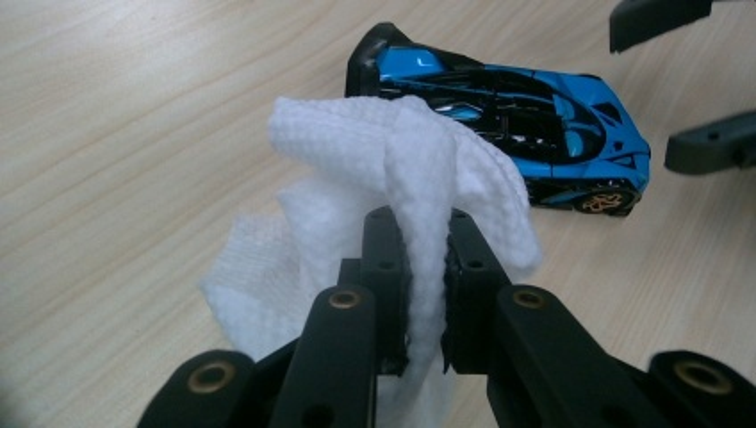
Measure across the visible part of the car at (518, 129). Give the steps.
Physical span ≈ 14.7 cm
Opposite edges: (346, 85), (648, 162)
Span in pixels = √((648 - 346)² + (162 - 85)²) = 312 px
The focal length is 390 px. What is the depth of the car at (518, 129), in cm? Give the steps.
Depth = focal length · physical span / span in pixels = 390 · 14.7 / 312 = 18.4 cm
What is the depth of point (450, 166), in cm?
9.8
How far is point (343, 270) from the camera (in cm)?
8.1
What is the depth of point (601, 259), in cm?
17.7
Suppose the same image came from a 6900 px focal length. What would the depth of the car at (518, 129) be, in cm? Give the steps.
Depth = focal length · physical span / span in pixels = 6900 · 14.7 / 312 = 325.1 cm
